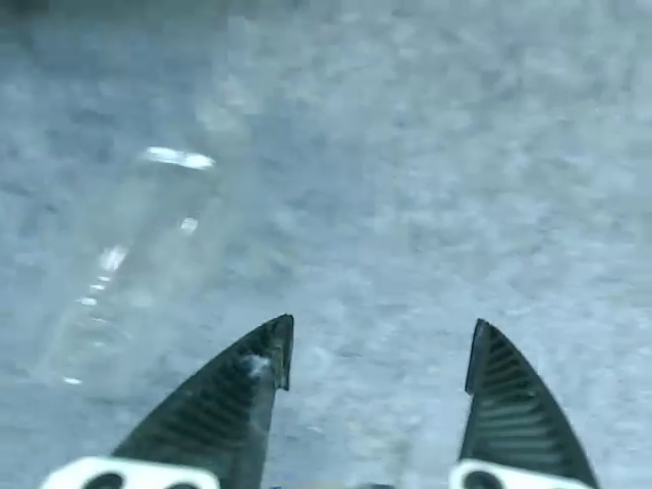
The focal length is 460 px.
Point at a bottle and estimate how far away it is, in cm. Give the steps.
Pixel: (141, 236)
Edge pixels: (65, 254), (199, 288)
Span in the image = √((199 - 65)² + (288 - 254)²) = 138 px
True span ≈ 5.0 cm
Depth = focal length × true span / span in the image = 460 × 5.0 / 138 = 16.7 cm
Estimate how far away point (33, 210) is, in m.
0.164
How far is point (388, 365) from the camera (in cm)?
18.1
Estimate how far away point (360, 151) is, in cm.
15.4
